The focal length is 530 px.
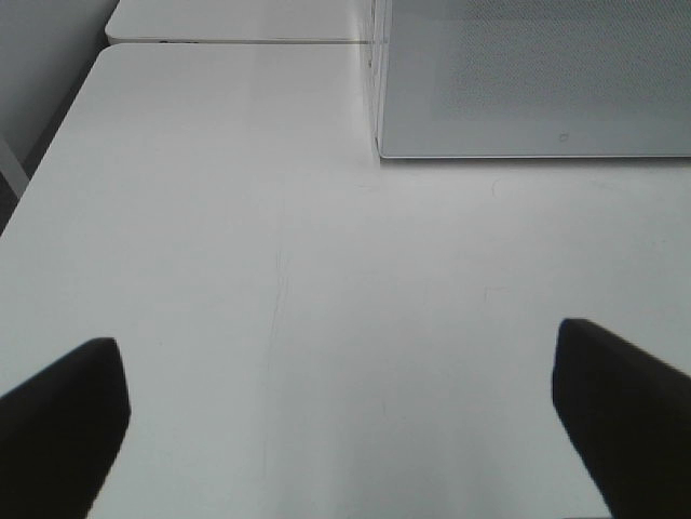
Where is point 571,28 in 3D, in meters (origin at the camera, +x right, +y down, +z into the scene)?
(0.195, -0.177, 0.460)

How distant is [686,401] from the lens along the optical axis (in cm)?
8.4

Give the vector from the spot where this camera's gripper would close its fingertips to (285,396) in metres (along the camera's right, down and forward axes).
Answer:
(-0.043, 0.087, 0.275)

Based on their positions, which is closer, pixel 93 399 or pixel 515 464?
pixel 93 399

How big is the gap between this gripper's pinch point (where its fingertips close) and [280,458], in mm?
275

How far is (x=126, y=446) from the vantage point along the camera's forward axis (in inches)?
14.63

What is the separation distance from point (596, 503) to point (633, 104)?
0.36m

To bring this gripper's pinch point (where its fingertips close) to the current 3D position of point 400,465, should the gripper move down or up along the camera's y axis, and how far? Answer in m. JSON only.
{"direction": "down", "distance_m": 0.123}

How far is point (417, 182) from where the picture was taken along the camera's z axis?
0.55 metres

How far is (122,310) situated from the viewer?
449mm

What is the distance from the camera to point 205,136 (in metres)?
0.61

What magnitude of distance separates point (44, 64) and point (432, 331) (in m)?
0.62

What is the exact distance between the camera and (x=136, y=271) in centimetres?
47.7

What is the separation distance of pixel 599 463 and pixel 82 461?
0.10 metres

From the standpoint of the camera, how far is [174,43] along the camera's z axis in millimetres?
762

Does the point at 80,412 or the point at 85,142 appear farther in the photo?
the point at 85,142

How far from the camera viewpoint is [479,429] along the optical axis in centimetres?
37.8

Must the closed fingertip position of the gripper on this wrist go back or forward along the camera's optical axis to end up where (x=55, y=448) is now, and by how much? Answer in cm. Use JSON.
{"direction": "back", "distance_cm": 2.7}

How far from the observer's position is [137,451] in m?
0.37

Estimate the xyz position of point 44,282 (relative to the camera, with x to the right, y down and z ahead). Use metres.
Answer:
(-0.262, 0.041, 0.471)

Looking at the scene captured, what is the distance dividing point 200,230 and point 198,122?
0.585 ft

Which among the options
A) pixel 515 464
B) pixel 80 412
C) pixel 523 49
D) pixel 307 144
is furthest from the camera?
pixel 307 144

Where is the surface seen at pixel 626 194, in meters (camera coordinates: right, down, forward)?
(0.283, -0.042, 0.538)

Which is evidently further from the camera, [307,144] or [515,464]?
[307,144]

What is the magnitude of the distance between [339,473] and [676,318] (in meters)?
0.30

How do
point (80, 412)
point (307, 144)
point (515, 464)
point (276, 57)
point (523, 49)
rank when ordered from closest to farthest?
point (80, 412)
point (515, 464)
point (523, 49)
point (307, 144)
point (276, 57)

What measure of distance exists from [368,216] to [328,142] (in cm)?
12.6
